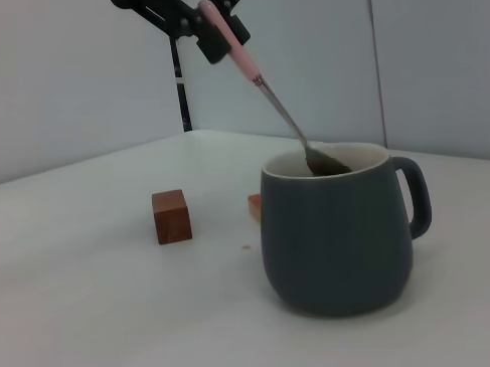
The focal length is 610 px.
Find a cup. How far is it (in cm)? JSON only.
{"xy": [338, 233], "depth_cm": 34.6}
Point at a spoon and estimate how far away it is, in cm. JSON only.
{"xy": [321, 163], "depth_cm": 40.9}
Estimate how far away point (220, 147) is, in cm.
88.1
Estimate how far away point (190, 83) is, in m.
1.030
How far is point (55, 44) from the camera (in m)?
0.909
